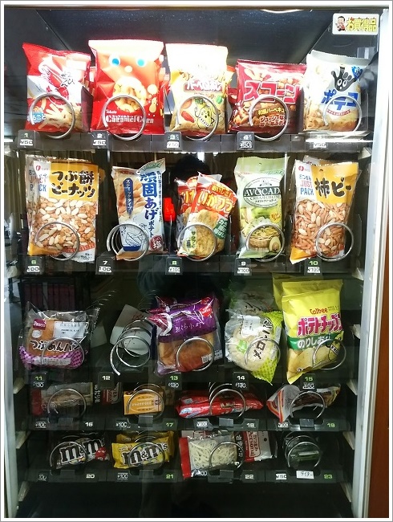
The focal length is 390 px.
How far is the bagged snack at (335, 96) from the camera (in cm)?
79.2
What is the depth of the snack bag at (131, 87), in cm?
78.6
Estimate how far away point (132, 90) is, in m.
0.756
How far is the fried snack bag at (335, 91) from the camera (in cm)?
79.2
